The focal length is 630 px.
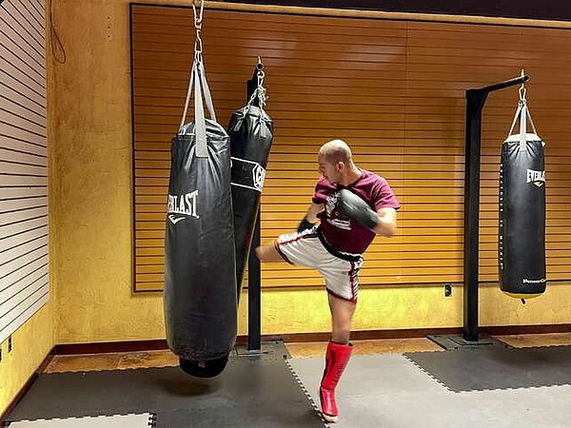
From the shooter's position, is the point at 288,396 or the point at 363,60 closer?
the point at 288,396

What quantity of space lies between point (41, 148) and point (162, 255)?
1275 mm

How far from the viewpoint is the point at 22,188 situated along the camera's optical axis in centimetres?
410

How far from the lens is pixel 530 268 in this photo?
4.62 metres

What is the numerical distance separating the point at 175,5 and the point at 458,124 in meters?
2.65

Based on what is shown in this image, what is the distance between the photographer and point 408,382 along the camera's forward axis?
14.4ft

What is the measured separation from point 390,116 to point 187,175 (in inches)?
127

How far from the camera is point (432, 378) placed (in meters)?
4.47

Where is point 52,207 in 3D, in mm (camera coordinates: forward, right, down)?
(4979, -1826, -49)

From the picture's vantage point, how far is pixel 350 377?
4511 mm

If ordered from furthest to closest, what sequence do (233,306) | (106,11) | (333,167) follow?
(106,11)
(333,167)
(233,306)

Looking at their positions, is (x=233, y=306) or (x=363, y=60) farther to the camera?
(x=363, y=60)

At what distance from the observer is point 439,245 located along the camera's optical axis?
563 cm

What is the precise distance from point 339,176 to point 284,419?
147 cm

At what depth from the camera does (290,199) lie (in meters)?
5.38

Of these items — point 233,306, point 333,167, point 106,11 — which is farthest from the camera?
point 106,11

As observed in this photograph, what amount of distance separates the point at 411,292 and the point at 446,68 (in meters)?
2.04

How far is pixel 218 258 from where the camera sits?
8.62 feet

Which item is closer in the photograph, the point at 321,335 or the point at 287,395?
the point at 287,395

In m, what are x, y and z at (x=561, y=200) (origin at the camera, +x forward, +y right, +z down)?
(5.74, 2.57, -0.13)

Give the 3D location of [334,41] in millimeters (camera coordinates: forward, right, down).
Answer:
(5368, 422, -1484)

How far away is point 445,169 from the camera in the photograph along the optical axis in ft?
18.4

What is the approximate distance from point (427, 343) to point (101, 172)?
3.13m
